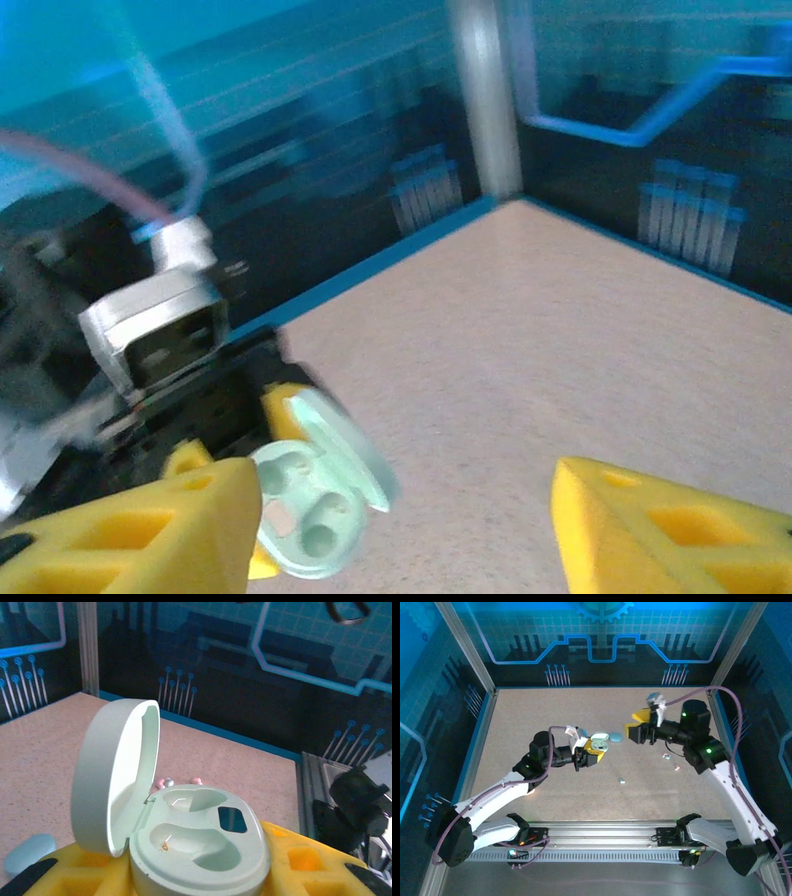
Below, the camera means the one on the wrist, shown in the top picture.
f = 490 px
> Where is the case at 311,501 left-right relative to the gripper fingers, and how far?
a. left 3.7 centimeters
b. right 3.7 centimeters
a
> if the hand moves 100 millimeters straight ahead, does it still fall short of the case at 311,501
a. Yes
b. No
b
